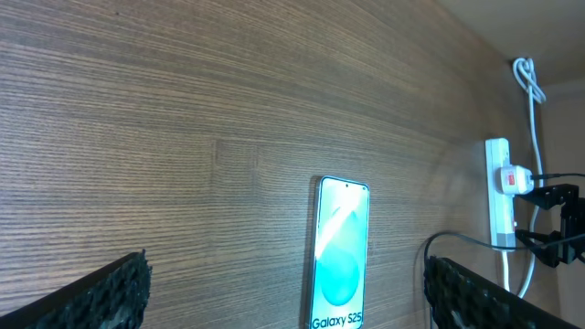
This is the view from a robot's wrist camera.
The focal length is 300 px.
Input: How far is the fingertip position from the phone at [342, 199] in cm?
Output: 20.3 cm
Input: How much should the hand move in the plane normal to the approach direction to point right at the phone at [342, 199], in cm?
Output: 4.9 cm right, 8.7 cm down
